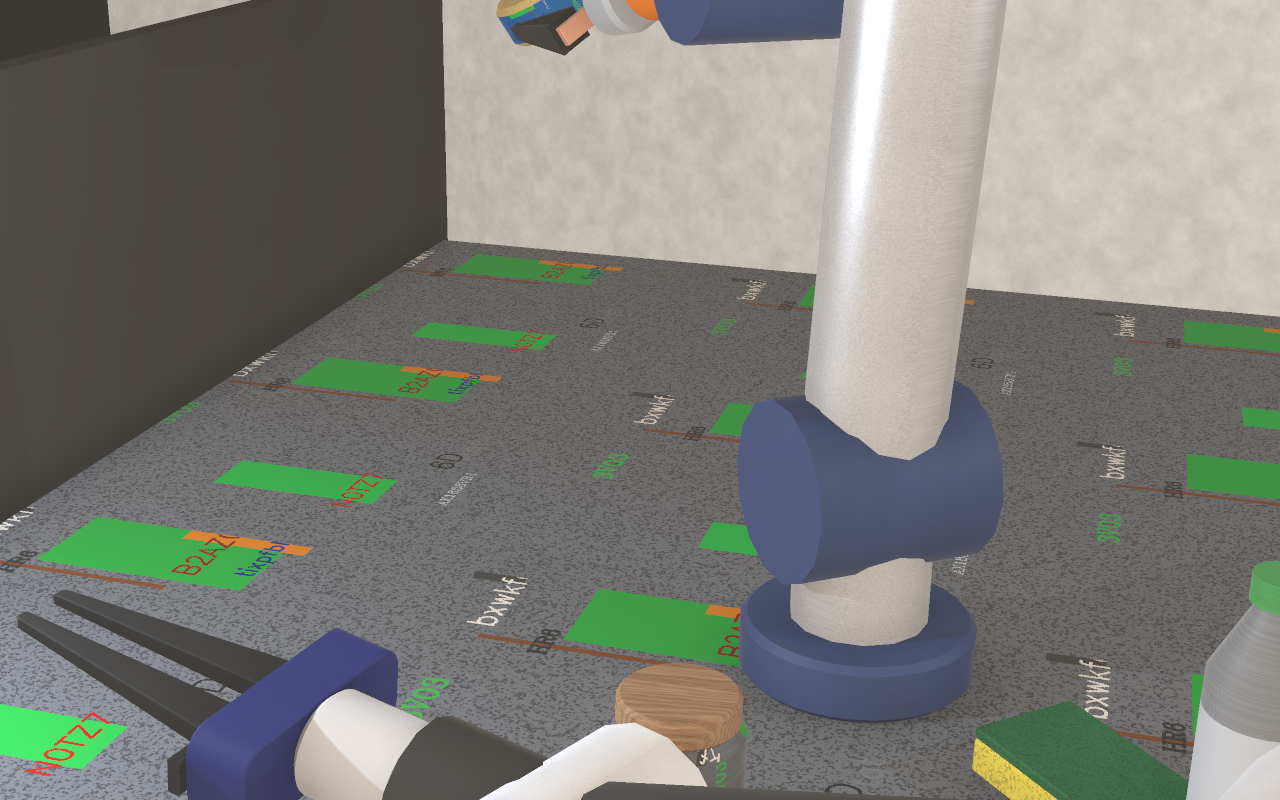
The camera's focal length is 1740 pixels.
**Question:** Please determine how far apart the surface at x=1191, y=45 and the surface at x=748, y=408 are. (Unit: cm)
**Answer:** 203.9 cm.

**Question:** Distance from the surface at x=908, y=613 to the surface at x=926, y=612? (Unit: cm)
**Answer:** 2.3 cm.

**Question:** Could you work out the distance between the surface at x=287, y=795 and the surface at x=864, y=762? (Unit: cm)
**Answer:** 36.9 cm.

